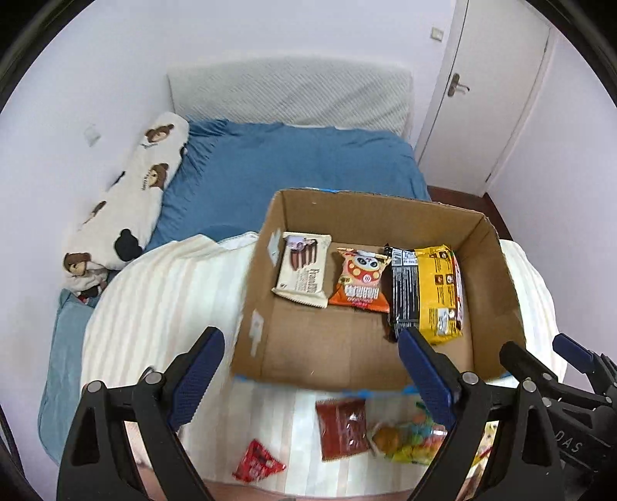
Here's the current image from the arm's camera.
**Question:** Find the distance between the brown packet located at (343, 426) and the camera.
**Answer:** 0.245 m.

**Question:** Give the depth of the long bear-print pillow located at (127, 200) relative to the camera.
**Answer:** 0.754 m.

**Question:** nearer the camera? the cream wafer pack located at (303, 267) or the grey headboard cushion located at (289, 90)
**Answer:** The cream wafer pack.

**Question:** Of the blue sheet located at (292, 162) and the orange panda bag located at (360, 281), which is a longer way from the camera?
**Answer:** The blue sheet.

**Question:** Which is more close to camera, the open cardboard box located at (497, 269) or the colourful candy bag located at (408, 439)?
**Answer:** The colourful candy bag.

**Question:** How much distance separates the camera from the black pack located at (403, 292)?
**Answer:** 0.311 m.

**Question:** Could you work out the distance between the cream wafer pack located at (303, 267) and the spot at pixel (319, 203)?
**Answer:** 0.096 m.

